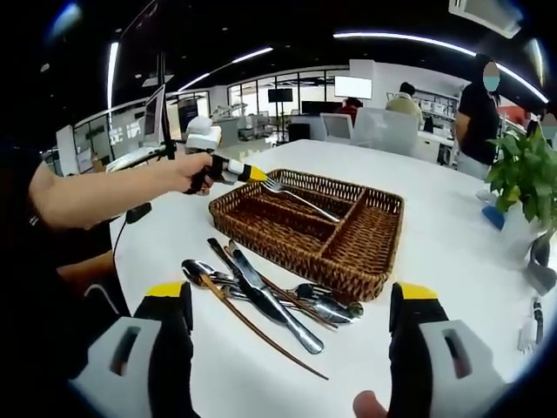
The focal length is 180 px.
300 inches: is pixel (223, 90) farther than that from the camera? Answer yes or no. no
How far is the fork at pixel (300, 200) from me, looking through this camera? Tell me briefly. 16.8 inches from the camera.
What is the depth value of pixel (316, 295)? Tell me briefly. 8.7 inches, roughly.
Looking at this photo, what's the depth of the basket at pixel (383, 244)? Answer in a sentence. The depth is 11.9 inches.
